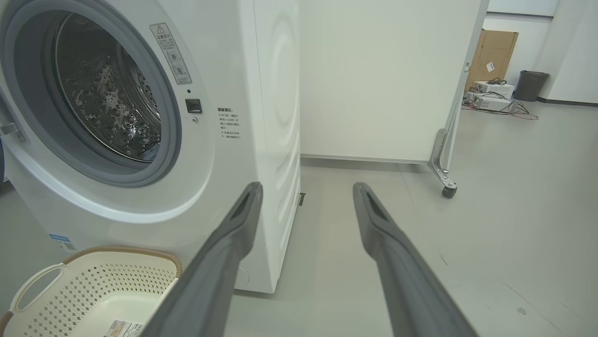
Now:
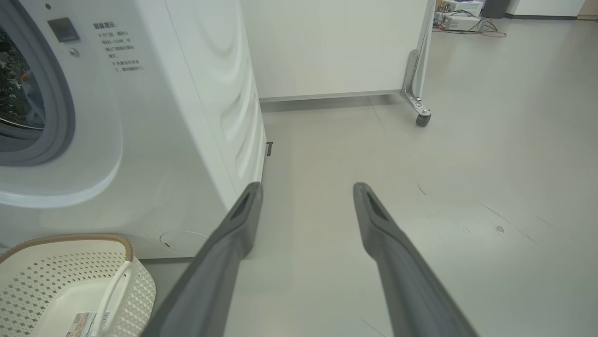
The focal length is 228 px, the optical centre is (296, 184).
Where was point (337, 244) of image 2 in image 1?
[357, 298]
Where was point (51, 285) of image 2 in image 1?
[99, 290]
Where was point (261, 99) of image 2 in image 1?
[302, 155]
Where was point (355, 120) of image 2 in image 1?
[384, 183]
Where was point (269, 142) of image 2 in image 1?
[302, 193]
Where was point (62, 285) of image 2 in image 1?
[107, 292]
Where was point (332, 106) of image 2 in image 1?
[363, 168]
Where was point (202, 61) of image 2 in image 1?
[273, 131]
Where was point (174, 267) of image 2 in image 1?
hidden
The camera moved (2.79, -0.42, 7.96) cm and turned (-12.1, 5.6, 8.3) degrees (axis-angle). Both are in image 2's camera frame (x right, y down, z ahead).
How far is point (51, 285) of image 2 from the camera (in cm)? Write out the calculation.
Same point in image 1: (99, 290)
Lens distortion: too large to triangulate
Estimated depth: about 47.8 cm
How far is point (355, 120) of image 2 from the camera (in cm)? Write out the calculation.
Same point in image 1: (384, 183)
Lens distortion: small
Corrected for the turn = (384, 183) rotated by (12.1, -5.6, -8.3) degrees = (357, 124)
Shift in y = 124 - 120 = 4 px, too small to triangulate
Estimated depth: about 99.3 cm
